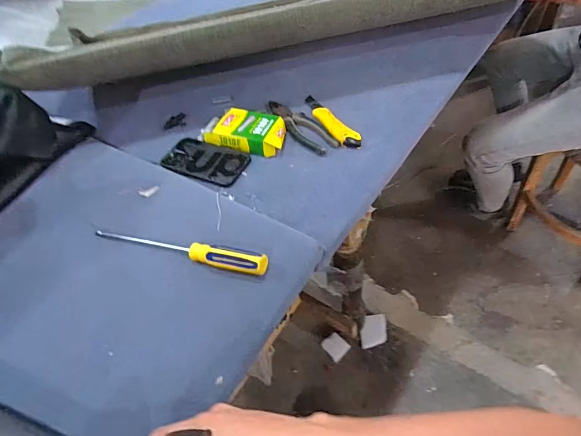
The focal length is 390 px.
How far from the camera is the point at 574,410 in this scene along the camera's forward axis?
0.990 metres

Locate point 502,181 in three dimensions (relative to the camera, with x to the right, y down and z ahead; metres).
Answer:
(0.624, -0.108, 1.074)

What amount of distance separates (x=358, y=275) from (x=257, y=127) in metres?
0.422

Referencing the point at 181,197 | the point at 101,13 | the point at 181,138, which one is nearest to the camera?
the point at 181,197

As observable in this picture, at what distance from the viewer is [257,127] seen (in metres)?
0.722

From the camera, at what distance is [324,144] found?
27.60 inches

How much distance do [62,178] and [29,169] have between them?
0.066 m

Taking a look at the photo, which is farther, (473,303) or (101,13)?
(101,13)

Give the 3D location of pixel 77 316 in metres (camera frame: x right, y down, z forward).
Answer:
(-0.270, 0.124, 0.545)

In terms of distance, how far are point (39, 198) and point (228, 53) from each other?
0.415 meters

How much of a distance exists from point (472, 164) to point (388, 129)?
41.7 centimetres

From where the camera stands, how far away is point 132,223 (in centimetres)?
63.4

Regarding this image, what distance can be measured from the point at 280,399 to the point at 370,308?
0.383m

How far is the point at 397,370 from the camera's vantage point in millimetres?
1154

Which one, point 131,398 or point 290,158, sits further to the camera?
point 290,158

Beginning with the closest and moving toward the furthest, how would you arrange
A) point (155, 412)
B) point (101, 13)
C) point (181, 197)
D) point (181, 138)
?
point (155, 412), point (181, 197), point (181, 138), point (101, 13)

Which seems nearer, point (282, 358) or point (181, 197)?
point (181, 197)

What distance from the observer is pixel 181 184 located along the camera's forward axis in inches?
27.09

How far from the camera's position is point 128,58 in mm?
712

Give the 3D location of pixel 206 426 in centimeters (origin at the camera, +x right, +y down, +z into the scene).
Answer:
(-7.1, 18.1, 36.6)

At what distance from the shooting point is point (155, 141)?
785 mm

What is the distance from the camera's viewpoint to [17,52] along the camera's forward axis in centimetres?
72.5

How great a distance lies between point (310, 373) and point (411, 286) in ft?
1.396
